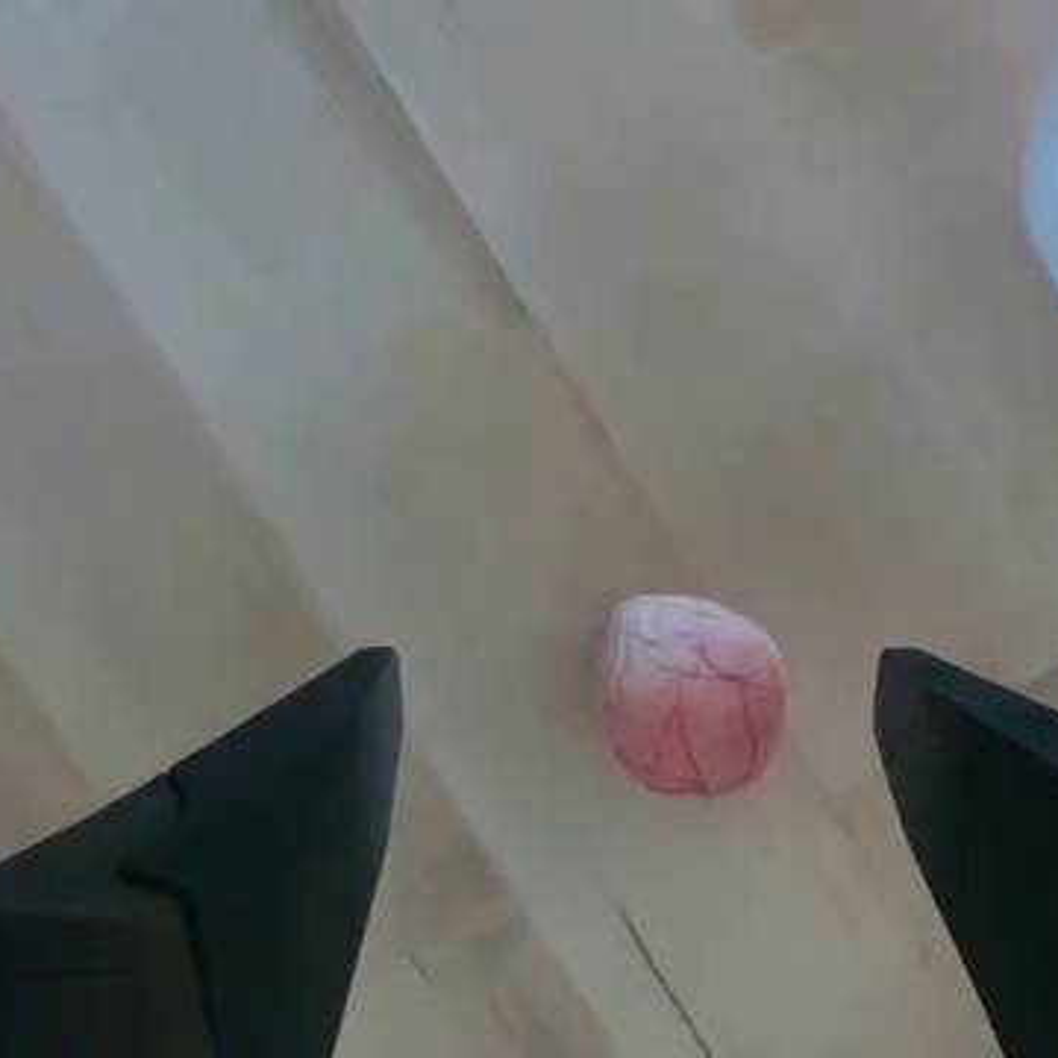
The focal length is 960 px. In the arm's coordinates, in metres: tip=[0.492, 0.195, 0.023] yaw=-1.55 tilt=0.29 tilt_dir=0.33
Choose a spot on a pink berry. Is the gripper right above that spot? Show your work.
Pink berry: at (689, 700)
Going straight down, the gripper lands at: (666, 684)
Offset right in the picture ≈ 0.003 m
Offset up in the picture ≈ -0.001 m
Picture right, in the arm's axes = (cos(yaw), sin(yaw)) = (cos(-1.55), sin(-1.55)) = (0.021, -1.000)
Picture up, in the arm's axes = (-sin(yaw), cos(yaw)) = (1.000, 0.021)
Move = offset right × picture right + offset up × picture up = 0.003 × (0.021, -1.000) + (-0.001) × (1.000, 0.021) = (-0.001, -0.003) m
Goal = tip + move = (0.492, 0.195) + (-0.001, -0.003) = (0.491, 0.192) m
Length of the move = √((-0.001)² + (-0.003)²) = 0.003 m
Lined up (within 0.02 m)? 0.003 < 0.02, so yes
